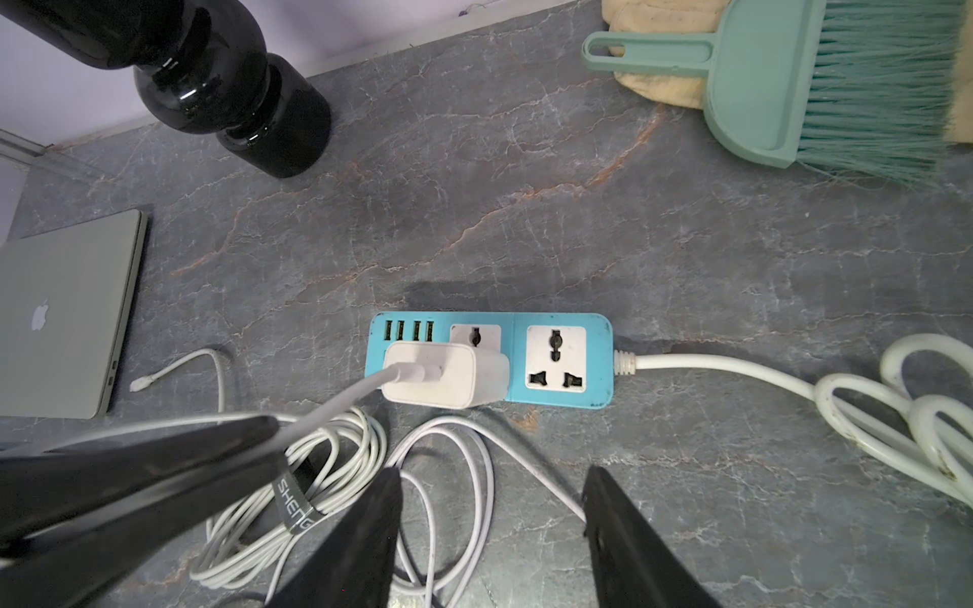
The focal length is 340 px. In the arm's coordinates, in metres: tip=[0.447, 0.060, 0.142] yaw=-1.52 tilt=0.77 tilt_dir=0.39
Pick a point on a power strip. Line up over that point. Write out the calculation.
Power strip: pixel (514, 363)
Spot straight below the gripper: (551, 437)
Gap right in the picture ≈ -0.015 m
Gap up in the picture ≈ 0.041 m
Picture right, in the arm's axes = (cos(yaw), sin(yaw)) = (cos(-1.52), sin(-1.52)) = (0.051, -0.999)
Picture up, in the arm's axes = (-sin(yaw), cos(yaw)) = (0.999, 0.051)
Move = gap right · picture right + gap up · picture up = -0.015 · (0.051, -0.999) + 0.041 · (0.999, 0.051) = (0.040, 0.017) m
Goal = tip + move = (0.447, 0.060) + (0.040, 0.017) = (0.487, 0.077) m
Length of the move = √(0.040² + 0.017²) = 0.043 m
Lined up to begin with (within 0.02 m)? 0.043 ≥ 0.02, so no
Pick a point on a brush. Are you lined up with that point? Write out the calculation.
Brush: pixel (763, 78)
Spot straight below the gripper: (551, 437)
Gap right in the picture ≈ 0.135 m
Gap up in the picture ≈ 0.192 m
Picture right, in the arm's axes = (cos(yaw), sin(yaw)) = (cos(-1.52), sin(-1.52)) = (0.051, -0.999)
Picture up, in the arm's axes = (-sin(yaw), cos(yaw)) = (0.999, 0.051)
Move = gap right · picture right + gap up · picture up = 0.135 · (0.051, -0.999) + 0.192 · (0.999, 0.051) = (0.199, -0.125) m
Goal = tip + move = (0.447, 0.060) + (0.199, -0.125) = (0.646, -0.065) m
Length of the move = √(0.199² + (-0.125)²) = 0.235 m
Lined up (within 0.02 m)? 0.235 ≥ 0.02, so no
